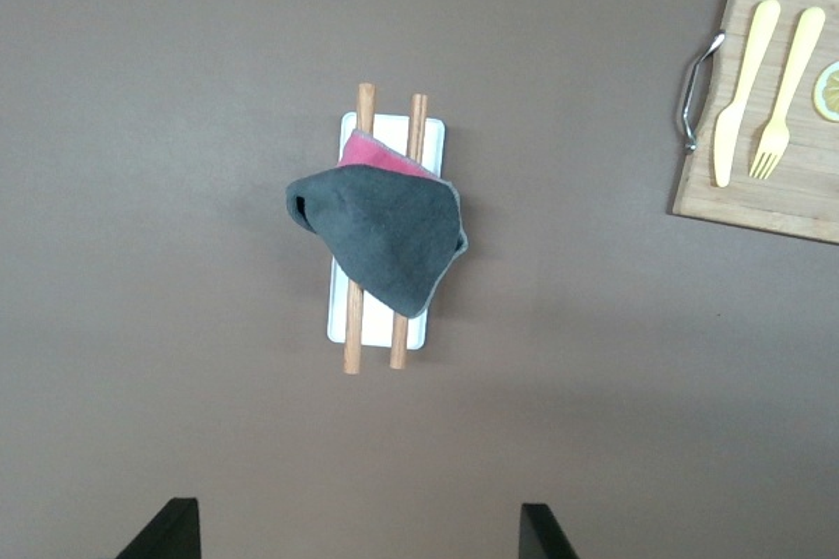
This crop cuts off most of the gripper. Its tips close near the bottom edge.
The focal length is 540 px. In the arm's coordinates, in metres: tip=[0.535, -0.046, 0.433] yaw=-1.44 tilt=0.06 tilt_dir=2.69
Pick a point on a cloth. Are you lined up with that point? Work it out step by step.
Cloth: at (386, 217)
Spot straight below the gripper: (397, 344)
Error right in the picture ≈ -0.004 m
Error up in the picture ≈ 0.112 m
Picture right, in the arm's axes = (cos(yaw), sin(yaw)) = (cos(-1.44), sin(-1.44)) = (0.130, -0.991)
Picture up, in the arm's axes = (-sin(yaw), cos(yaw)) = (0.991, 0.130)
Move = error right × picture right + error up × picture up = -0.004 × (0.130, -0.991) + 0.112 × (0.991, 0.130) = (0.110, 0.019) m
New position = tip + move = (0.535, -0.046) + (0.110, 0.019) = (0.645, -0.027) m
Length of the move = √(0.110² + 0.019²) = 0.112 m
Lined up (within 0.02 m)? 0.112 ≥ 0.02, so no
